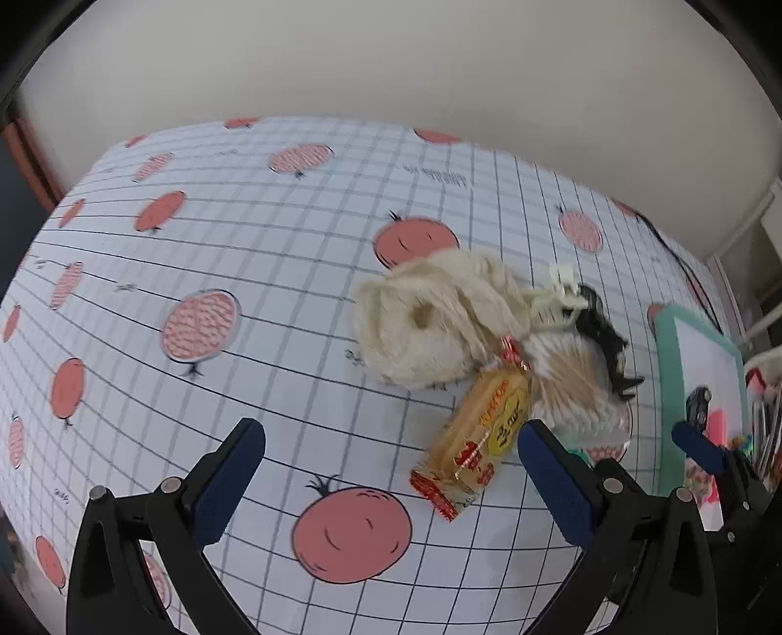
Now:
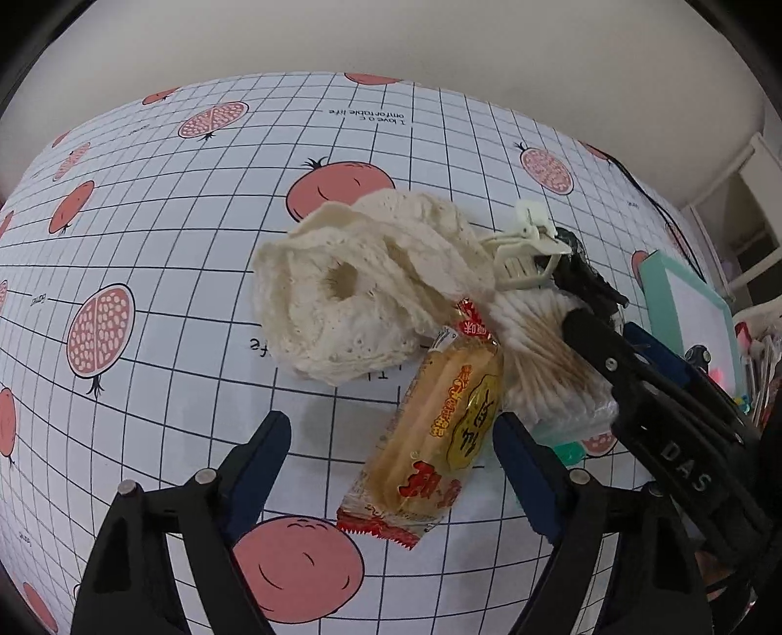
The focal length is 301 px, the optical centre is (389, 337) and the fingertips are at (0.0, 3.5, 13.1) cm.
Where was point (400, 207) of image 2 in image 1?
[465, 264]
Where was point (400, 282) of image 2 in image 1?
[465, 321]
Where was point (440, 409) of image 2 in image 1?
[486, 408]
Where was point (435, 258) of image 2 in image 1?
[490, 306]
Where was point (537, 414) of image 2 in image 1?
[553, 422]
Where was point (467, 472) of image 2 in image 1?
[499, 461]
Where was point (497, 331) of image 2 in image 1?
[528, 360]
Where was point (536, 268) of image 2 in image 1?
[563, 316]
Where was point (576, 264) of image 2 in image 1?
[593, 316]
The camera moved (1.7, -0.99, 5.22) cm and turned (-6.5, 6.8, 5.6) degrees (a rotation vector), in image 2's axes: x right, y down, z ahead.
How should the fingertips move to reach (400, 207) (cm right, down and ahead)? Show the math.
In image 1: (465, 264)
Lens distortion: too large to triangulate
Depth ~ 14.0 cm
Right of the camera ~ 0.5 cm
Down from the camera ~ -6.5 cm
Offset = (right, down, depth) - fingertips = (0.5, -6.5, 14.0) - (0.0, 3.5, 13.1) = (0.5, -10.0, 0.9) cm
Between the fingers? no
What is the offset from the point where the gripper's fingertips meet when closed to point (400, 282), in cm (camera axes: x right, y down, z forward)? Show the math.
In image 1: (465, 321)
Lens distortion: too large to triangulate
Depth ~ 11.7 cm
Right of the camera = (x - centre x) * depth / focal length = (400 - 389) * 11.7 / 301 = 0.4 cm
Down from the camera = (y - centre y) * depth / focal length = (282 - 337) * 11.7 / 301 = -2.1 cm
Offset = (right, down, depth) - fingertips = (0.4, -2.1, 11.7) - (0.0, 3.5, 13.1) = (0.4, -5.6, -1.4) cm
Between the fingers? no
